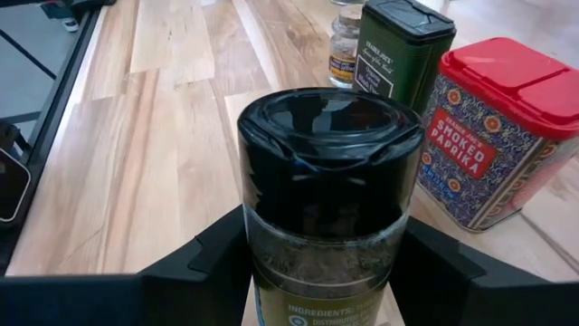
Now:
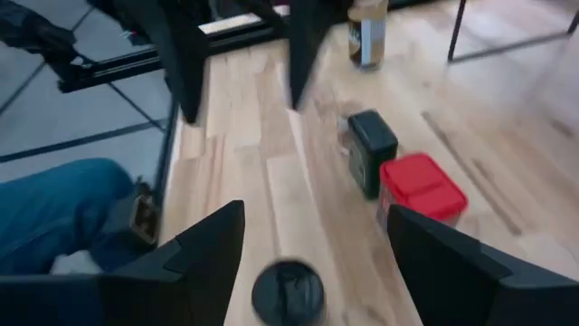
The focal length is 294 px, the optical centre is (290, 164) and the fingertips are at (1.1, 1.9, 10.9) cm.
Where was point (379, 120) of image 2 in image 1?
[414, 4]
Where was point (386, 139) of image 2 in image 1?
[436, 24]
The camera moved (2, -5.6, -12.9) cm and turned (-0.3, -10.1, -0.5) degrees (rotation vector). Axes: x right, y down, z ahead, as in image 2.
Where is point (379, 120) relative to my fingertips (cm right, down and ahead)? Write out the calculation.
Match in image 1: (414, 4)
Lens distortion: small
With the camera's turn undone = (414, 4) rotated by (0.3, 10.1, 0.5) degrees = (483, -13)
Parallax in y = -13 − 120 = -133 px
Pixels from centre = -13 − 164 = -177 px
Depth = (focal length × move down − pixels from centre × move ahead) ÷ parallax = (294 × (-5.6) − (-177) × (-12.9)) ÷ (-133) = (-1646.4 − 2283.3) ÷ (-133) = -3929.7 ÷ (-133) = 29.5 cm
Right of the camera = (x − centre x) × depth ÷ focal length = (379 − 290) × 29.5 ÷ 294 = 8.9 cm
Down from the camera = (y − centre y) × depth ÷ focal length = (120 − 164) × 29.5 ÷ 294 = -4.4 cm
Offset = (right, down, depth) − fingertips = (8.9, -4.4, 29.5) − (1.1, 1.9, 10.9) = (7.8, -6.3, 18.6) cm
Is that point where the fingertips would close? no
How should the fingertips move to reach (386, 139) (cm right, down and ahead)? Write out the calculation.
Match in image 1: (436, 24)
Lens distortion: small
With the camera's turn undone = (436, 24) rotated by (0.3, 10.1, 0.5) degrees = (510, 8)
Parallax in y = 8 − 139 = -131 px
Pixels from centre = 8 − 164 = -156 px
Depth = (focal length × move down − pixels from centre × move ahead) ÷ parallax = (294 × (-5.6) − (-156) × (-12.9)) ÷ (-131) = (-1646.4 − 2012.4) ÷ (-131) = -3658.8 ÷ (-131) = 27.9 cm
Right of the camera = (x − centre x) × depth ÷ focal length = (386 − 290) × 27.9 ÷ 294 = 9.1 cm
Down from the camera = (y − centre y) × depth ÷ focal length = (139 − 164) × 27.9 ÷ 294 = -2.4 cm
Offset = (right, down, depth) − fingertips = (9.1, -2.4, 27.9) − (1.1, 1.9, 10.9) = (8.0, -4.3, 17.0) cm
Is that point where the fingertips would close? no
